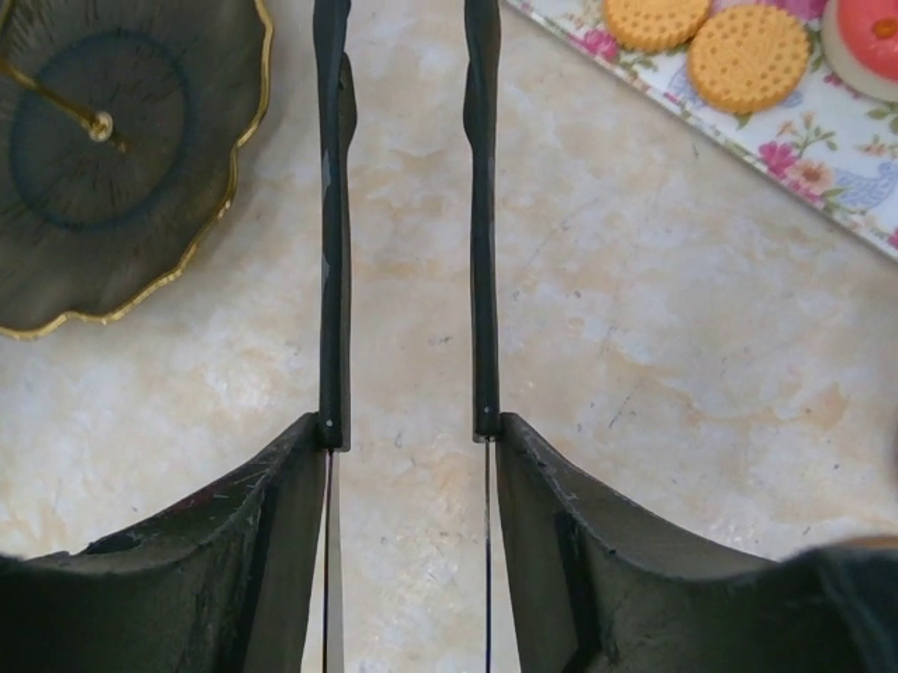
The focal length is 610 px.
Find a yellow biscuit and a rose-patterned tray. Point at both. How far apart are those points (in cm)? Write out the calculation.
Yellow biscuit: pixel (748, 52), depth ≈ 26.2 cm
Rose-patterned tray: pixel (888, 164), depth ≈ 25.4 cm
Difference across the image ≈ 7.6 cm
Depth difference = 26.2 - 25.4 = 0.8 cm
Total distance = √(difference across the image² + depth difference²) = √(7.6² + 0.8²) = 7.6 cm
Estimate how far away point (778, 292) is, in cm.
26.0
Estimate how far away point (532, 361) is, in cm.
27.9
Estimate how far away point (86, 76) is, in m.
0.353
